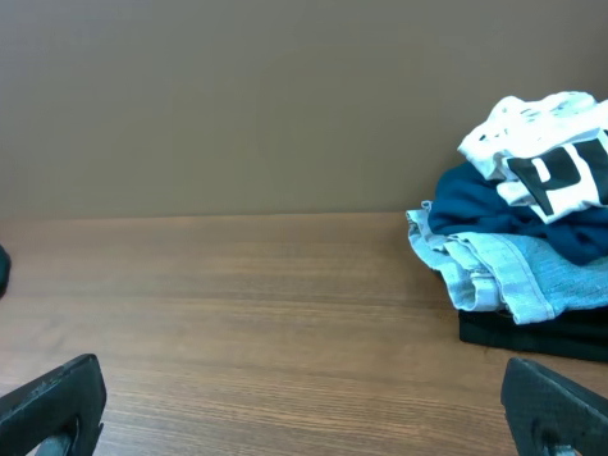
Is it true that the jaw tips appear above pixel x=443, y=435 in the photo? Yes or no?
Yes.
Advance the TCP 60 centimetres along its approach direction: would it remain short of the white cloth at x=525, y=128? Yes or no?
No
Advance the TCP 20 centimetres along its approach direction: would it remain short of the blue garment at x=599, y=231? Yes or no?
Yes
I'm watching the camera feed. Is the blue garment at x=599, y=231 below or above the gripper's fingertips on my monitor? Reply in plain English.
The blue garment at x=599, y=231 appears above the gripper's fingertips in the picture.
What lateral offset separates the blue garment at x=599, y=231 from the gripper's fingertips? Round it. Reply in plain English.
24 centimetres right to line up with the blue garment at x=599, y=231.
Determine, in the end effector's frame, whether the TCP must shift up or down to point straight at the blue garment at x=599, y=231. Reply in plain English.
In gripper coordinates, the vertical direction toward the blue garment at x=599, y=231 is down.
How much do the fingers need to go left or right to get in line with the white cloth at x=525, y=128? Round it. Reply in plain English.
22 centimetres right, more or less.
